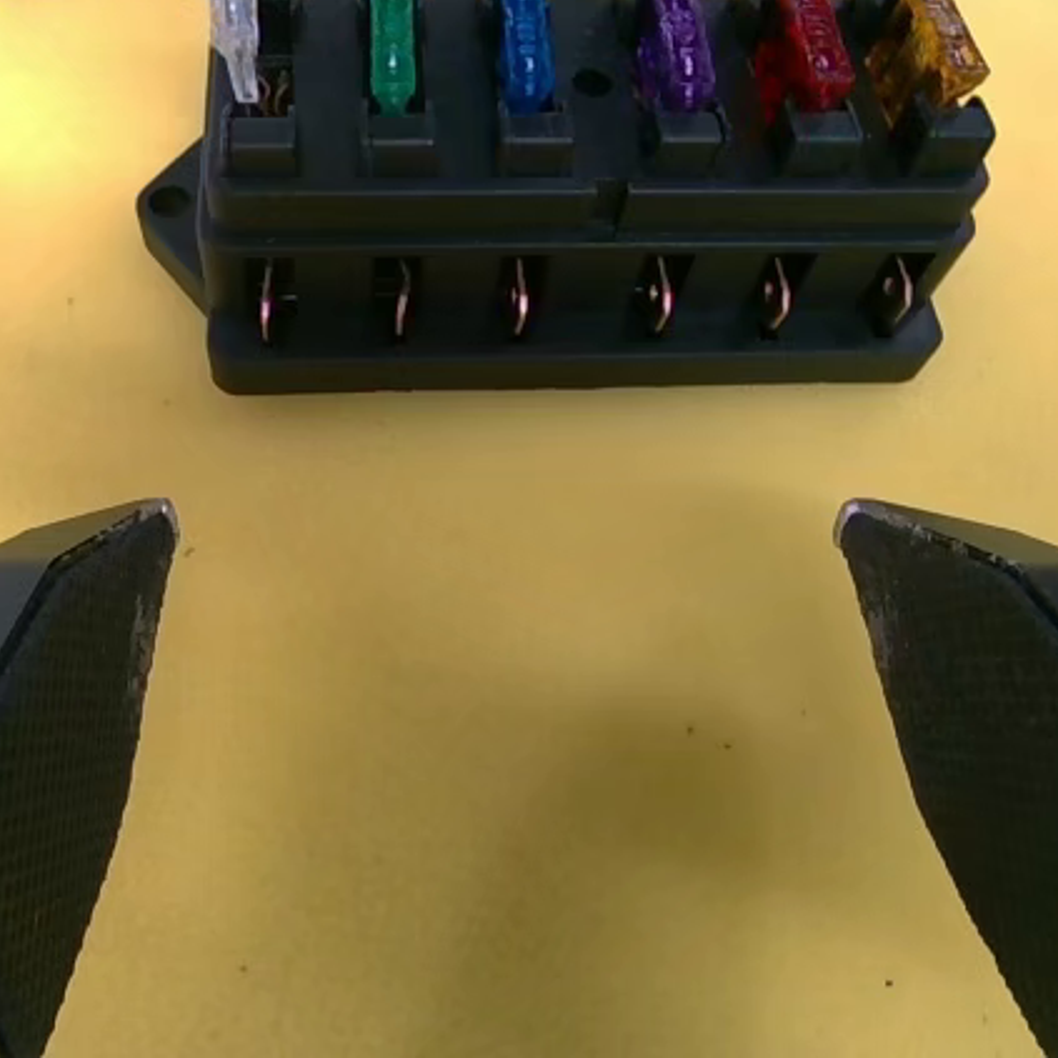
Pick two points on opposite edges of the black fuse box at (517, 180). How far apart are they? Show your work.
Actual span: about 10.5 cm
Opposite edges: (148, 187), (983, 172)
Span in the image = sqrt((983 - 148)^2 + (187 - 172)^2) = 835 px
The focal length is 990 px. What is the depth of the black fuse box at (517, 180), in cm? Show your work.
Distance from the camera = focal length * actual span / span in the image = 990 * 10.5 / 835 = 12.4 cm
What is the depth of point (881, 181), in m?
0.115
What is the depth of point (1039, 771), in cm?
7.2
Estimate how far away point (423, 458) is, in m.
0.125
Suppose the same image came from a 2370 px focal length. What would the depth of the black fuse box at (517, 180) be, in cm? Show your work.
Distance from the camera = focal length * actual span / span in the image = 2370 * 10.5 / 835 = 29.8 cm
